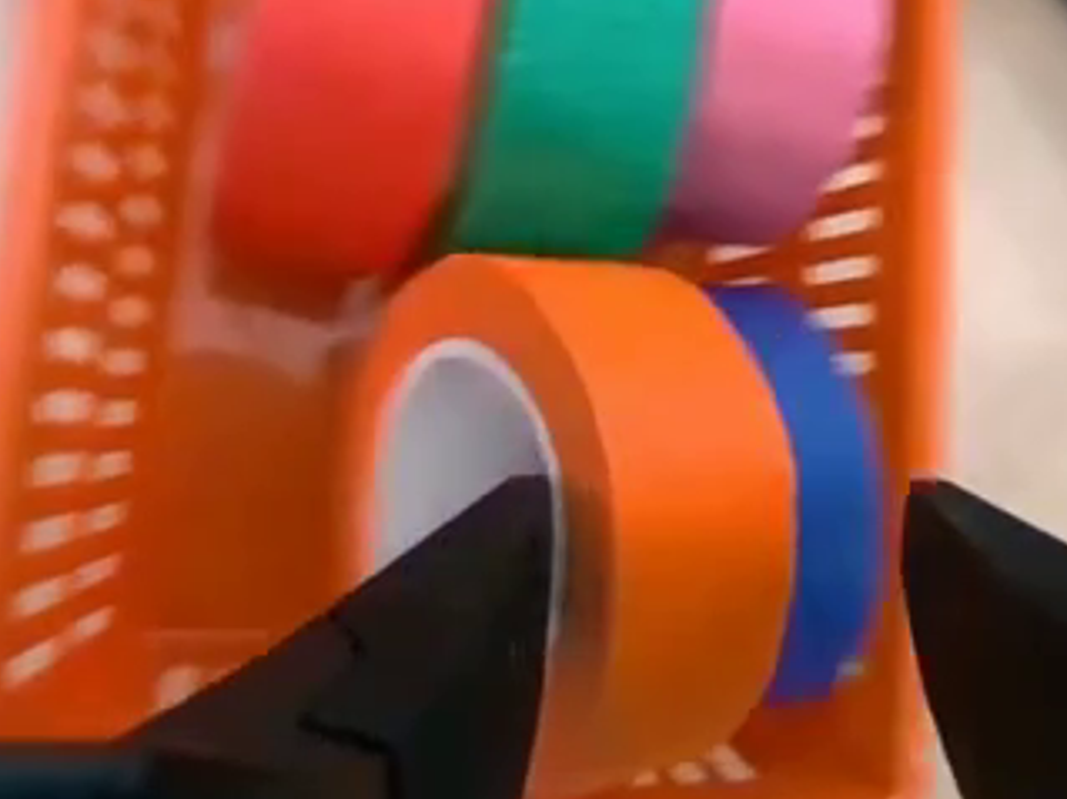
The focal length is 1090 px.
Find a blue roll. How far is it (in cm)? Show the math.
Position in the image: (817, 516)
Edge pixels: (783, 292), (839, 679)
Span in the image = √((839 - 783)² + (679 - 292)²) = 391 px
Actual span ≈ 5.1 cm
Distance = focal length × actual span / span in the image = 1090 × 5.1 / 391 = 14.2 cm
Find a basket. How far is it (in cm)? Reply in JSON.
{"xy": [75, 382], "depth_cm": 12.3}
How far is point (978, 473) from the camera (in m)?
0.220
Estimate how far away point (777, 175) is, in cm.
14.5
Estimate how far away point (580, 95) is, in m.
0.129
